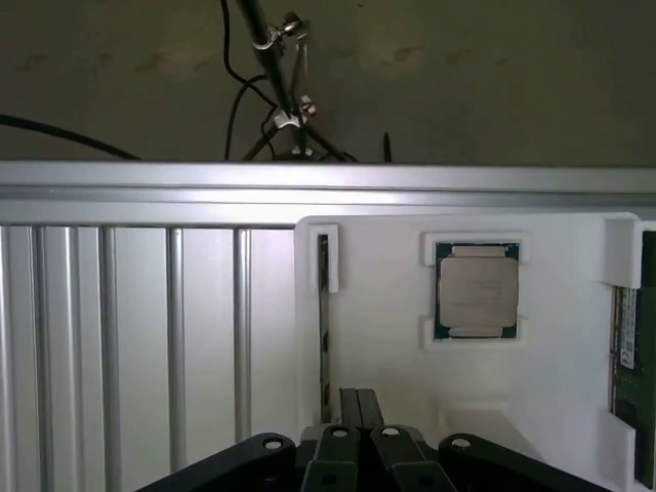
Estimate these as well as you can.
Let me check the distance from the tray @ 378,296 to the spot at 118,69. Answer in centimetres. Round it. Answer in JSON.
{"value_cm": 114}
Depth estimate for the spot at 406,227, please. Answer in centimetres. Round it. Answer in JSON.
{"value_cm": 23}
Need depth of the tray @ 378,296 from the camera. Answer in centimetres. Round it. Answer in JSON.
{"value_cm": 23}
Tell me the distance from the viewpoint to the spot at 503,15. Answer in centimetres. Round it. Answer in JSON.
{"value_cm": 107}
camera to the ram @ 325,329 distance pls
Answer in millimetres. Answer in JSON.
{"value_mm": 216}
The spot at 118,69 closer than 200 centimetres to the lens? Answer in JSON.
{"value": true}
